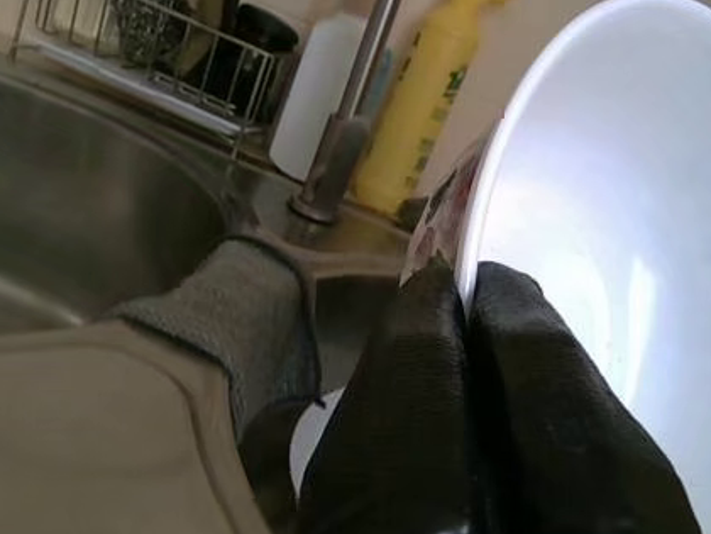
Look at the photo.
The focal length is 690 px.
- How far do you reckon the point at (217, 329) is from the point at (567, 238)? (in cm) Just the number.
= 16.8
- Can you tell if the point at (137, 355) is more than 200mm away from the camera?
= yes
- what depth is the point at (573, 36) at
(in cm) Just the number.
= 11.2
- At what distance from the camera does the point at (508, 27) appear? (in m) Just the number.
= 0.527
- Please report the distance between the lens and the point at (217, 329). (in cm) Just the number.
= 29.1
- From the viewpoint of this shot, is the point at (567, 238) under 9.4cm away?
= no
